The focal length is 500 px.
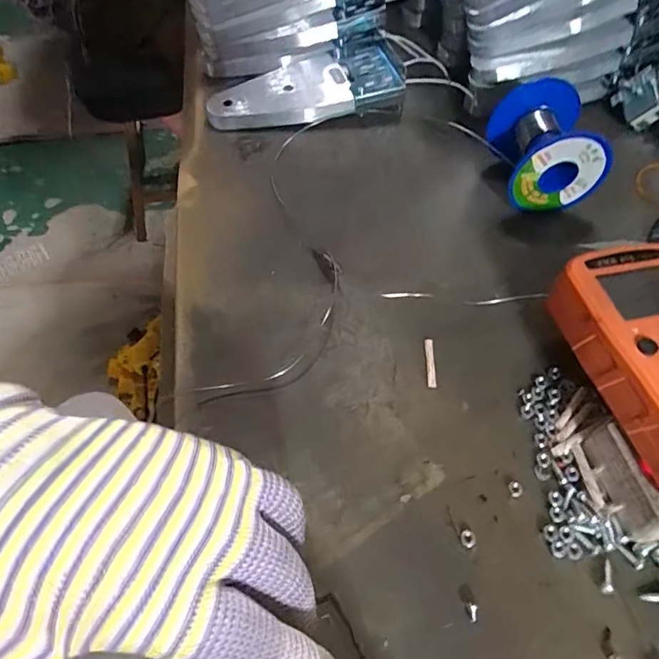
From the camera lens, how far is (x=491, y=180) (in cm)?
38.4

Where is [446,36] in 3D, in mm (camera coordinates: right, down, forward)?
(109, -273, 464)

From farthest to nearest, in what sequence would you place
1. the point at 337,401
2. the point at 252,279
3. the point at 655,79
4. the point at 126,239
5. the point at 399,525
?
1. the point at 126,239
2. the point at 655,79
3. the point at 252,279
4. the point at 337,401
5. the point at 399,525

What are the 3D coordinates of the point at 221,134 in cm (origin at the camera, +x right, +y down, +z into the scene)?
(-8.9, -16.0, 40.9)

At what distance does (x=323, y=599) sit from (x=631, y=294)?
20.2cm

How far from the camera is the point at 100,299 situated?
4.185 ft

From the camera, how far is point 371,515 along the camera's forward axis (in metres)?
0.244

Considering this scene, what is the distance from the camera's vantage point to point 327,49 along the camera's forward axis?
1.431 feet

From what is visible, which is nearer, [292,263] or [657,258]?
[657,258]

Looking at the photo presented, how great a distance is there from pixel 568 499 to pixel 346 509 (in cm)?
10.9

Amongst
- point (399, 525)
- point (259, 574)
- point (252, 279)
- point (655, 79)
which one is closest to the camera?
point (259, 574)

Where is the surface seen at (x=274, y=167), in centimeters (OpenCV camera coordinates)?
(-4.3, -12.6, 39.0)

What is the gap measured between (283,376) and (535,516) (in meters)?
0.147

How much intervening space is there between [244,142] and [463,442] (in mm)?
290

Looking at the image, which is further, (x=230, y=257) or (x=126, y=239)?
(x=126, y=239)

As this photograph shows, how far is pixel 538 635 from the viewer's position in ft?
0.711

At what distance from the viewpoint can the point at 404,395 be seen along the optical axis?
27.9 cm

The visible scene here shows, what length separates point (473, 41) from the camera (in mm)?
392

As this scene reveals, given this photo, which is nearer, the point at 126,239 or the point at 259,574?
the point at 259,574

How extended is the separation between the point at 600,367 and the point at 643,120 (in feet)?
0.933

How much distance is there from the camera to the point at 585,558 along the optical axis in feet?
0.765

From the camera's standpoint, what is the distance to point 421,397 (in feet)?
0.914

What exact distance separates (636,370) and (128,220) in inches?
55.00
